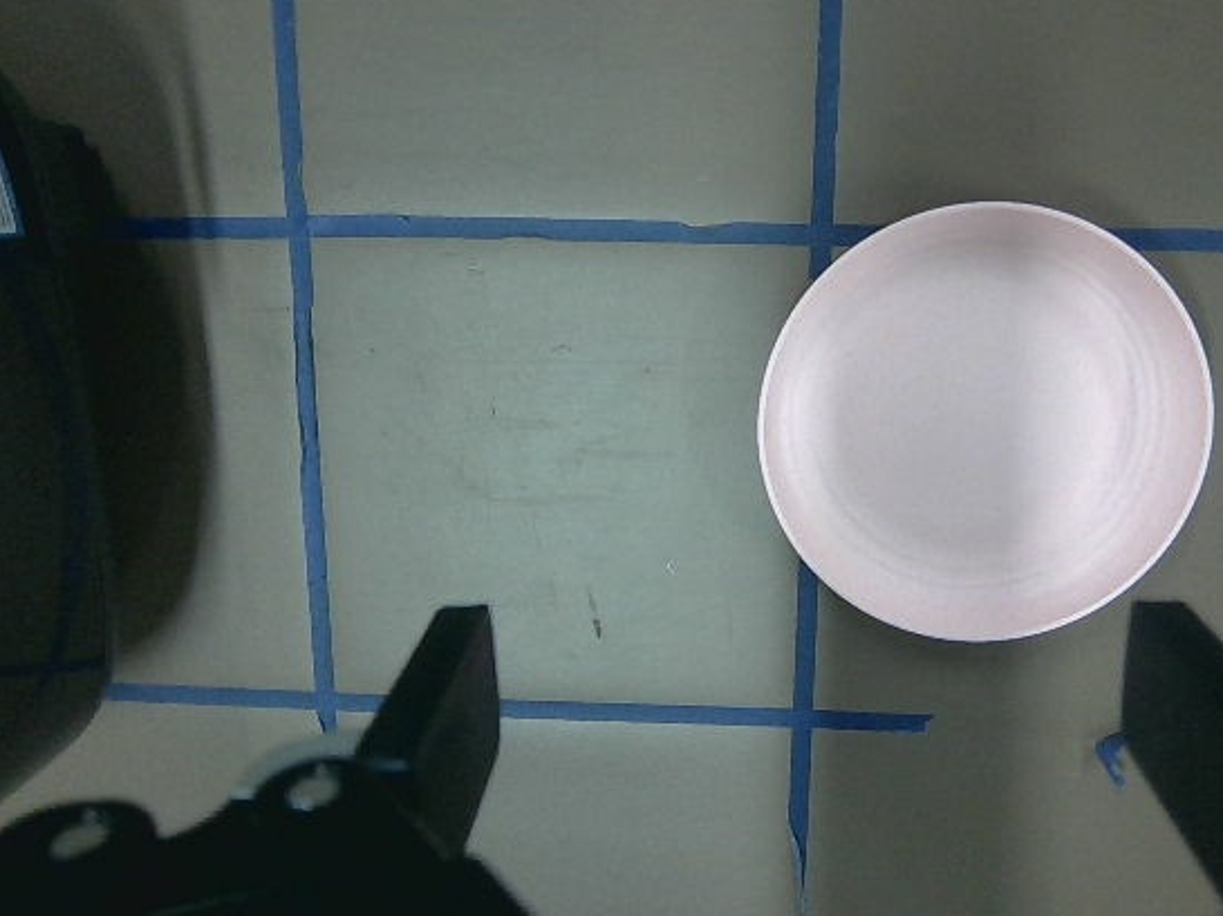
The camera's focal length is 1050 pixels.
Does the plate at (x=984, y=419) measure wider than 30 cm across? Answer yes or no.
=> no
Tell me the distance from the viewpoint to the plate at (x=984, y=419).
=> I'd estimate 483 mm.
